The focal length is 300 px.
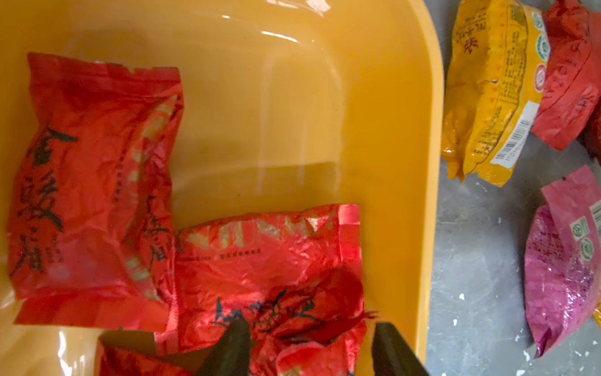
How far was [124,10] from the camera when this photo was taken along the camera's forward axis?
4.98 inches

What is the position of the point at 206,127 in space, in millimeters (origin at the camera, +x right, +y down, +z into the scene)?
(-46, -29, 148)

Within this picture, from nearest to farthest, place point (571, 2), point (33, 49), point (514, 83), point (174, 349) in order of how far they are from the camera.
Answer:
point (33, 49)
point (174, 349)
point (514, 83)
point (571, 2)

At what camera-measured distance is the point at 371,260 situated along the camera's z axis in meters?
0.147

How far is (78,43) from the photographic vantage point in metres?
0.126

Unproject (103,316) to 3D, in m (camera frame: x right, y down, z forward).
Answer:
(-0.075, 0.046, 0.118)

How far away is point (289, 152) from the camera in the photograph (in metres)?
0.162

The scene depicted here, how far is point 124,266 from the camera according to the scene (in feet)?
0.362

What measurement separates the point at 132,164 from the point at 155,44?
0.061 m

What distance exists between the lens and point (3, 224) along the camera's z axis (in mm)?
108

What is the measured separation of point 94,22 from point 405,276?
0.167 metres

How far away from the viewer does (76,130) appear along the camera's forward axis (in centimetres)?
10.6

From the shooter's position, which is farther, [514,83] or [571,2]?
[571,2]

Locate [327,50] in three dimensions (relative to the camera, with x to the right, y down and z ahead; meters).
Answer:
(0.015, -0.069, 0.157)

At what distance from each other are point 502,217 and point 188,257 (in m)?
0.220

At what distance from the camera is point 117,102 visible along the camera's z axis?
11.2cm

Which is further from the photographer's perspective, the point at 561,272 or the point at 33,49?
the point at 561,272

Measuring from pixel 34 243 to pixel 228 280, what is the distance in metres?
0.069

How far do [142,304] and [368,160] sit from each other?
0.377ft

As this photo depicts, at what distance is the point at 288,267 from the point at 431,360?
150 mm

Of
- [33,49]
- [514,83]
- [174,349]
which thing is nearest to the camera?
[33,49]

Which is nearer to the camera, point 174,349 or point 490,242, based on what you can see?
point 174,349

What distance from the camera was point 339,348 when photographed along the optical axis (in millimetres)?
130
